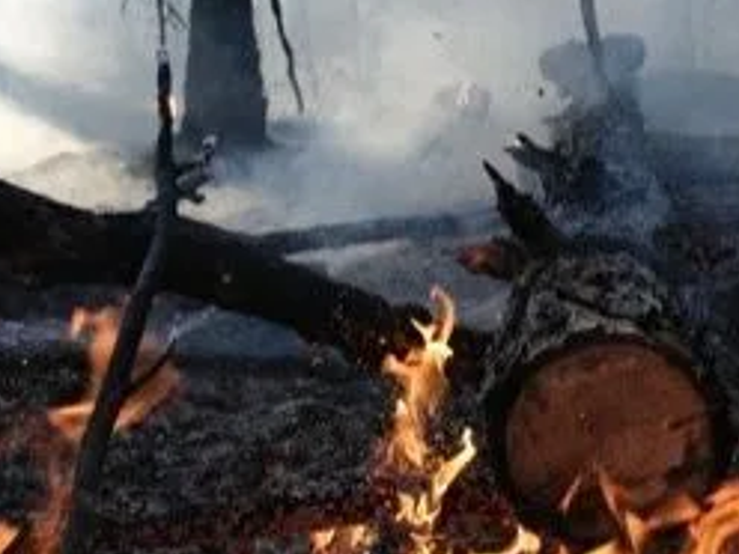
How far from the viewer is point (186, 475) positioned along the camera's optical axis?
18.8 feet

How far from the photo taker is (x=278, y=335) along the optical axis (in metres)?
8.05

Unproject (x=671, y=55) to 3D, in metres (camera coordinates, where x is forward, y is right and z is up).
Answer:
(30.42, 6.55, 4.83)

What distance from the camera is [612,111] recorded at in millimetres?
10111

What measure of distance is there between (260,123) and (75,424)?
873cm

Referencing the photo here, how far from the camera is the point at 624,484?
167 inches

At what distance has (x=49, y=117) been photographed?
80.5ft

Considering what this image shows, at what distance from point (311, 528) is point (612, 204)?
459cm

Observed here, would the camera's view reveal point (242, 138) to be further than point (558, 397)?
Yes

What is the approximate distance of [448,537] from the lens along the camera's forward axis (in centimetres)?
461

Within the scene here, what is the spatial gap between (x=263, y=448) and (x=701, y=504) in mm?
2159

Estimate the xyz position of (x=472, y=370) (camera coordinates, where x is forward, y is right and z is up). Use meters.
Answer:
(5.31, 0.39, -0.35)

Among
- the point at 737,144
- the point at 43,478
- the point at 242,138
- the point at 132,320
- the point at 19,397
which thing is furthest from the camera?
the point at 242,138

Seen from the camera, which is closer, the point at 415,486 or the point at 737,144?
the point at 415,486

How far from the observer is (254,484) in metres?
5.49

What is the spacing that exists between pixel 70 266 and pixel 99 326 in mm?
1650

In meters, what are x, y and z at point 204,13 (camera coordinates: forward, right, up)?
(14.36, -1.58, 2.57)

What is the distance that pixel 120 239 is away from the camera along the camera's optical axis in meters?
4.99

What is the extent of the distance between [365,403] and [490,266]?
3.52 feet

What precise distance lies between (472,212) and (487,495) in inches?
239

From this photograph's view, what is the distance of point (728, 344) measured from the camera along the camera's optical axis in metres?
6.21

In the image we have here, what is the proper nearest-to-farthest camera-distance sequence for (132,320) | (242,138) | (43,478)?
(132,320)
(43,478)
(242,138)
